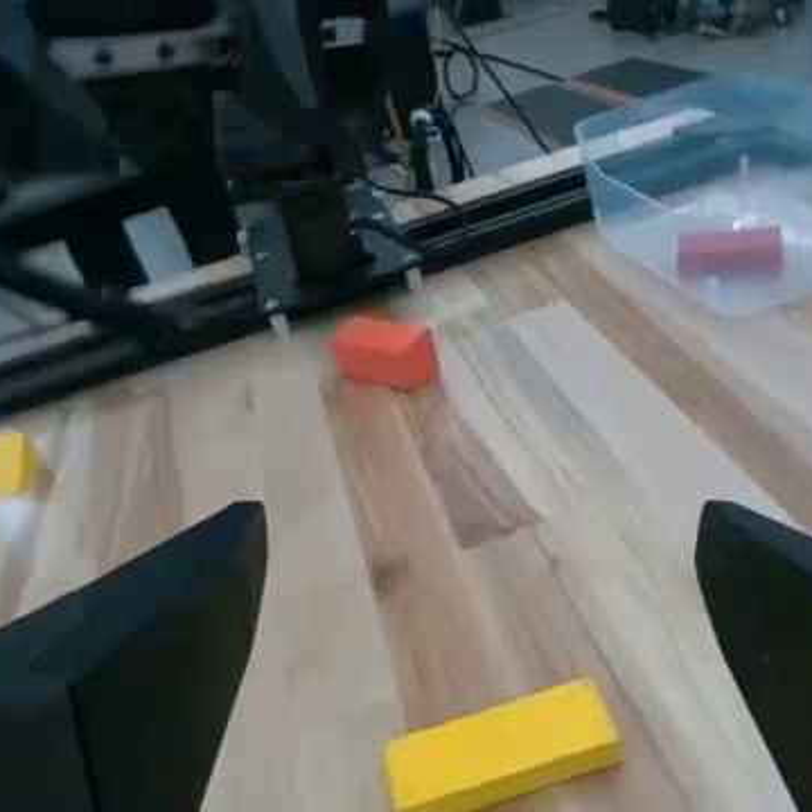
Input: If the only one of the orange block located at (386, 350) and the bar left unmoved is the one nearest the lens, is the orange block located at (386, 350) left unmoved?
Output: no
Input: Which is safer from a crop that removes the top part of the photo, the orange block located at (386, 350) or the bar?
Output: the bar
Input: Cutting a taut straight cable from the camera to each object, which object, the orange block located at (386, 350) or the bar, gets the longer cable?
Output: the orange block
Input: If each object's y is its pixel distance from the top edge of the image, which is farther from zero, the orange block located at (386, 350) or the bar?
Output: the bar
